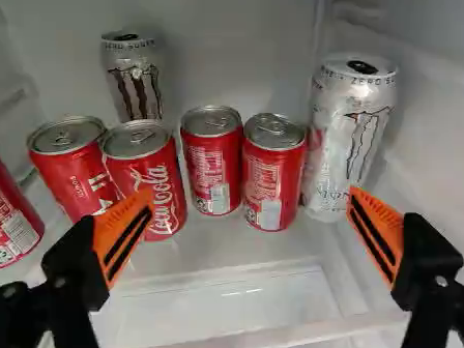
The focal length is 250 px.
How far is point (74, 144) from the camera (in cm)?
19.2
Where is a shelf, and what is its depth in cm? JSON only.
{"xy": [219, 300], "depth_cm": 36.6}
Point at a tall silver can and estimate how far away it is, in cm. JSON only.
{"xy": [350, 138], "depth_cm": 19.4}
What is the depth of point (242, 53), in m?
0.330
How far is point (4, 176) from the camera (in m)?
0.194
